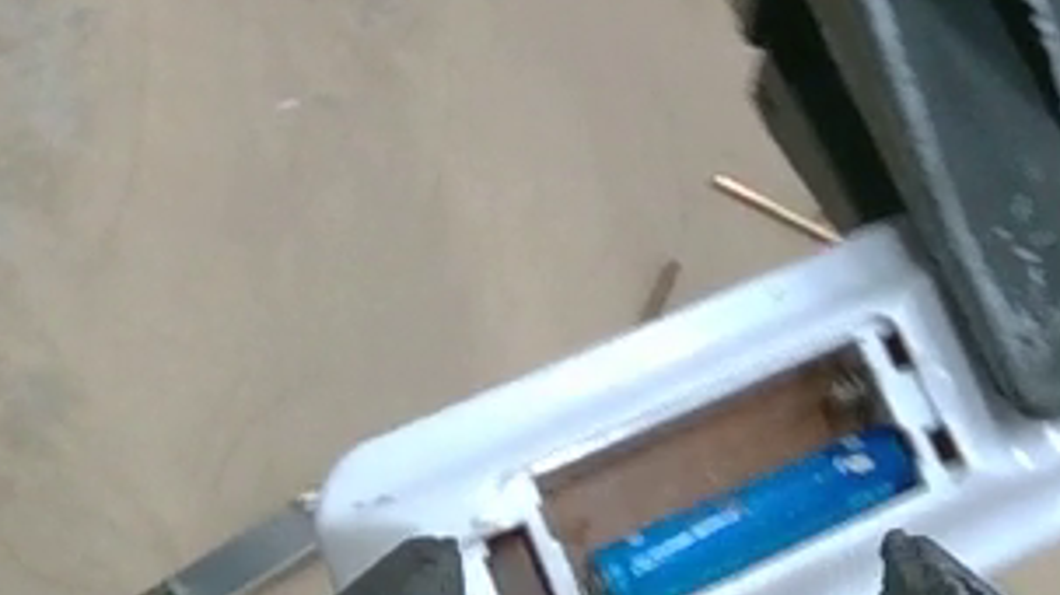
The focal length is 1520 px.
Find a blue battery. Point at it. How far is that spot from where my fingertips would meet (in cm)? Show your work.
Where the fingertips would meet: pixel (673, 573), depth ≈ 14.8 cm
Blue battery: pixel (722, 537), depth ≈ 19.1 cm
Ahead = object depth - fingertip depth = 19.1 - 14.8 = 4.3 cm
Right of the fingertips ≈ 0.6 cm
Down from the fingertips ≈ 0.3 cm
Total distance = sqrt(ahead^2 + right^2 + down^2) = sqrt(4.3^2 + 0.6^2 + 0.3^2) = 4.4 cm
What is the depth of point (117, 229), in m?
0.420
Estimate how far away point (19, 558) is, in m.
0.354
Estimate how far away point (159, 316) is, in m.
0.409
